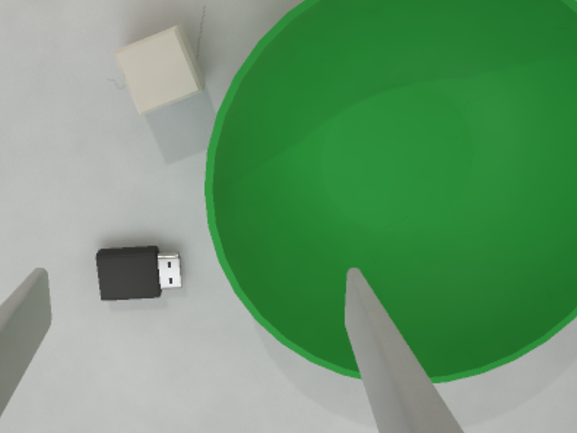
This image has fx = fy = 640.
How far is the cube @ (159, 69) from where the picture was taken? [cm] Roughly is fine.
24cm

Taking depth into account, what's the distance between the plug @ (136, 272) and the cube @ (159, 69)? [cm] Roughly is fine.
9cm

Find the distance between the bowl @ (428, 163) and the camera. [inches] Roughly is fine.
11in

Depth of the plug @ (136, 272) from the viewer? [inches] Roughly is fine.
11in

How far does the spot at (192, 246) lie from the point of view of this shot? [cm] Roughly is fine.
29cm

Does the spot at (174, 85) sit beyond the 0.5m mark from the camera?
no

